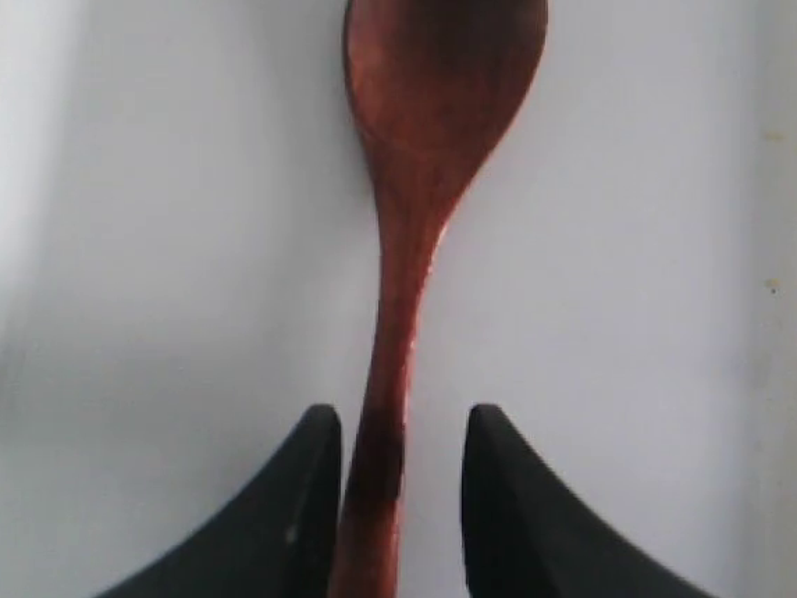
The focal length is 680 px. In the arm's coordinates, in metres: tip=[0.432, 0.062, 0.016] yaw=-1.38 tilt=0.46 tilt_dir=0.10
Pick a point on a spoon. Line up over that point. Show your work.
Spoon: pixel (427, 135)
Where the gripper would land: (405, 450)
Offset right in the image: about 0.004 m
Offset up in the image: about 0.060 m
Image right, in the arm's axes = (cos(yaw), sin(yaw)) = (cos(-1.38), sin(-1.38)) = (0.190, -0.982)
Image up, in the arm's axes = (-sin(yaw), cos(yaw)) = (0.982, 0.190)
Move = offset right * image right + offset up * image up = 0.004 * (0.190, -0.982) + 0.060 * (0.982, 0.190) = (0.060, 0.007) m
New position = tip + move = (0.432, 0.062) + (0.060, 0.007) = (0.492, 0.069) m
Length of the move = sqrt(0.060^2 + 0.007^2) = 0.060 m
Already lined up (within 0.02 m)? 0.060 >= 0.02, so no
